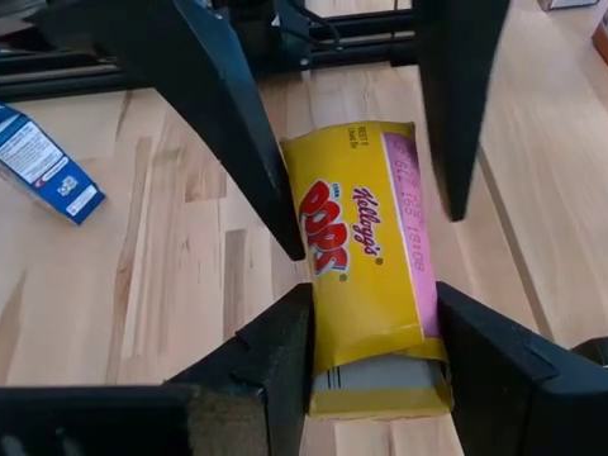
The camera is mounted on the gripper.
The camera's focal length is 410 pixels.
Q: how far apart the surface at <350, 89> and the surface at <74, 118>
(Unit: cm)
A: 33.7 centimetres.
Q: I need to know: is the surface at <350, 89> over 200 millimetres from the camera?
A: Yes.
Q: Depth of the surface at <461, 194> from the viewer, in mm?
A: 108 millimetres.
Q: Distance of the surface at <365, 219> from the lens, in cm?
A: 9.6 centimetres.
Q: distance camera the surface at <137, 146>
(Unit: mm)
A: 488 millimetres.
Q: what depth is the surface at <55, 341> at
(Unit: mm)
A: 380 millimetres.
